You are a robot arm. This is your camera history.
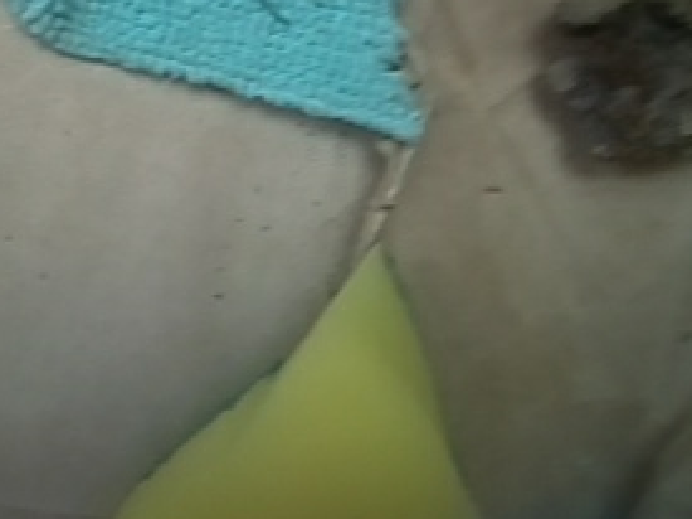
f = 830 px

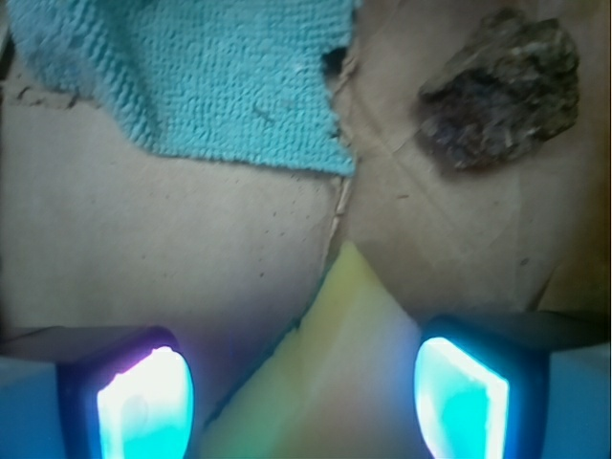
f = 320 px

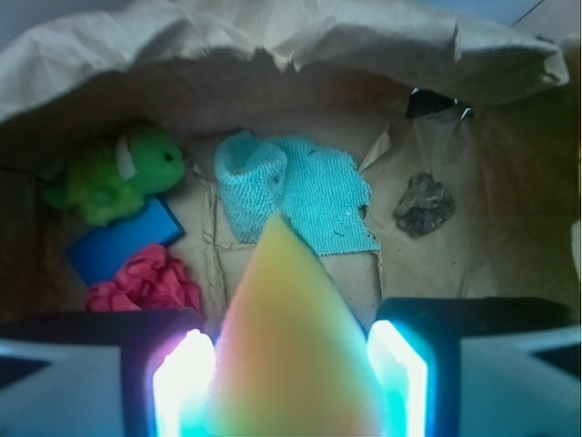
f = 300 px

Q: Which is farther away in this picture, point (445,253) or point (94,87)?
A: point (445,253)
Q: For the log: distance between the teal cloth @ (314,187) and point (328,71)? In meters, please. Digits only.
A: 0.070
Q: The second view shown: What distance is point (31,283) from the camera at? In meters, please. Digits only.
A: 0.089
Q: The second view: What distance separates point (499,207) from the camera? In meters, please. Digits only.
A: 0.090
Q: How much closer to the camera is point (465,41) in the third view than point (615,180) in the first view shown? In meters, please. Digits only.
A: 0.052
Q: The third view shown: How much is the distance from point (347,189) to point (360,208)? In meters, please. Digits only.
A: 0.017
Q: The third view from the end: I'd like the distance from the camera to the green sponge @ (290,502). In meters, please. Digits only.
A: 0.108
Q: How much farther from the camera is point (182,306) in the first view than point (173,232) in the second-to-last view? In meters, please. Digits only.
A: 0.044
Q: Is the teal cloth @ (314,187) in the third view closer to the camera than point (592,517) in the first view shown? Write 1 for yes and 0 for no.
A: 0
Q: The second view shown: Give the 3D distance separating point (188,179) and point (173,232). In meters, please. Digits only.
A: 0.016
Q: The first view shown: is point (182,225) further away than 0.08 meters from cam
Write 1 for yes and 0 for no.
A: 1
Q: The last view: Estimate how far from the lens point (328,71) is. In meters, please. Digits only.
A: 0.165
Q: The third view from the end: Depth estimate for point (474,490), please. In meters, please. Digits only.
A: 0.147
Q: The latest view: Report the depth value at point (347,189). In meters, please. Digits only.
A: 0.193
